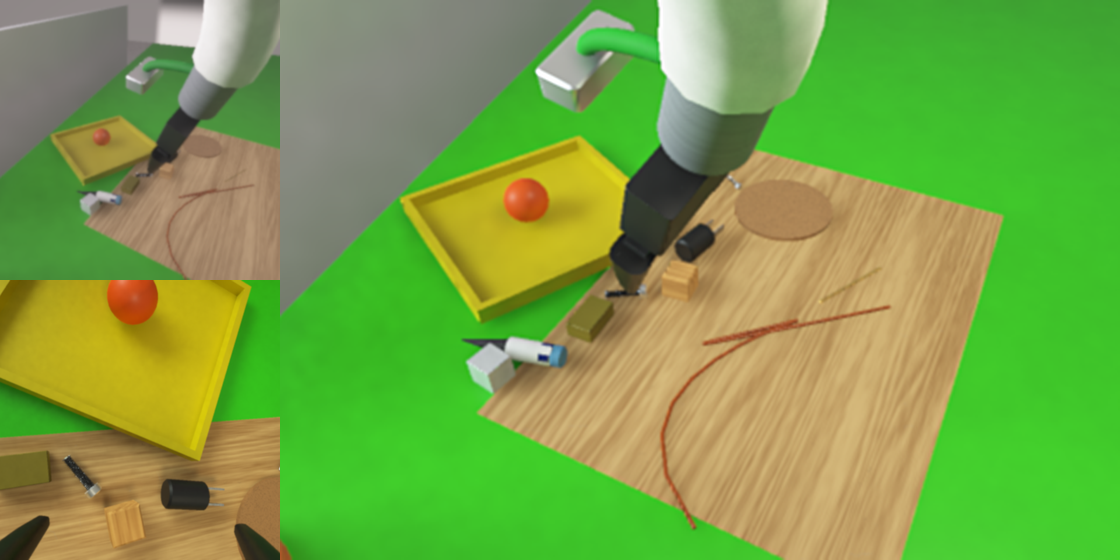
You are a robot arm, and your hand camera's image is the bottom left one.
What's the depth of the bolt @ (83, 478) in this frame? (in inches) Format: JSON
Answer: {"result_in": 7.3}
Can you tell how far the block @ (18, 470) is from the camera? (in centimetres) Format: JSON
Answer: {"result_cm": 17.1}
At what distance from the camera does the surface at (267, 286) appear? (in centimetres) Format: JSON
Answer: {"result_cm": 28.1}
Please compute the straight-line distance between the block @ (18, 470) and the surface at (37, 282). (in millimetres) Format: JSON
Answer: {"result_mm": 157}
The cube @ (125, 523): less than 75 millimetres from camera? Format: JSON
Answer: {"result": false}
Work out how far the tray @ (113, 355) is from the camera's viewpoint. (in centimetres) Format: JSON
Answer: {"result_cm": 21.5}
